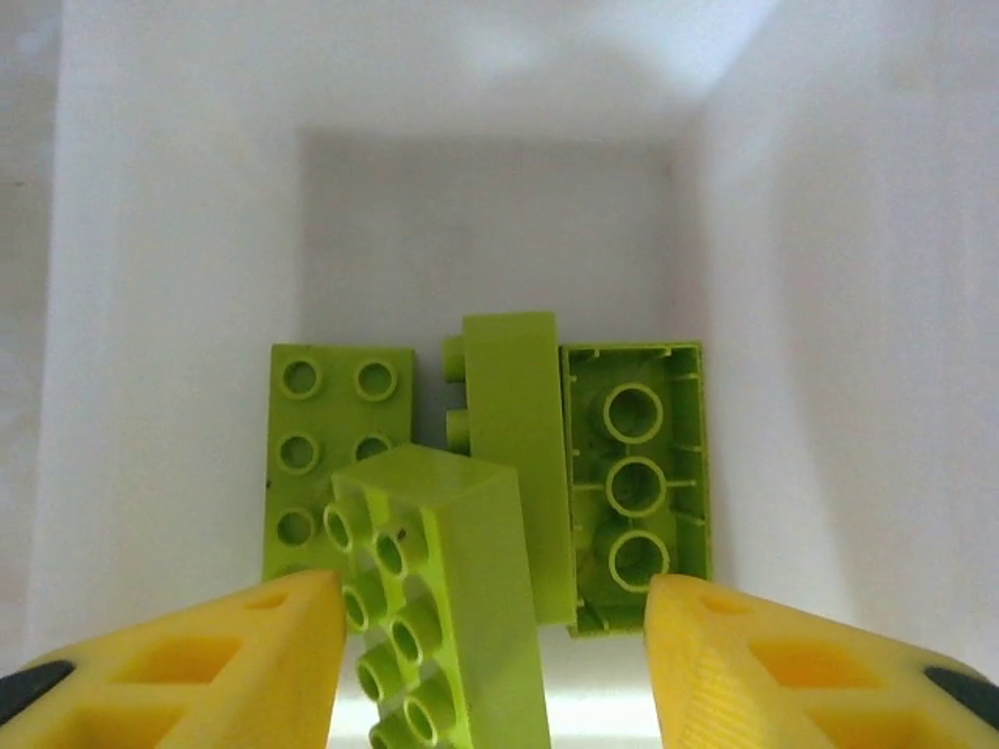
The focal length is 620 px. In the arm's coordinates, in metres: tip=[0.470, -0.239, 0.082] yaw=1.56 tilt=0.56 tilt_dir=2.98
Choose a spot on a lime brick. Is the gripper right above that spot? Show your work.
Lime brick: at (445, 601)
Where the gripper would land: (490, 593)
Error right in the picture ≈ -0.007 m
Error up in the picture ≈ 0.000 m
Picture right, in the arm's axes = (cos(yaw), sin(yaw)) = (cos(1.56), sin(1.56)) = (0.011, 1.000)
Picture up, in the arm's axes = (-sin(yaw), cos(yaw)) = (-1.000, 0.011)
Move = error right × picture right + error up × picture up = -0.007 × (0.011, 1.000) + 0.000 × (-1.000, 0.011) = (0.000, -0.007) m
Goal = tip + move = (0.470, -0.239) + (0.000, -0.007) = (0.470, -0.246) m
Length of the move = √(0.000² + (-0.007)²) = 0.007 m
Lined up (within 0.02 m)? 0.007 < 0.02, so yes
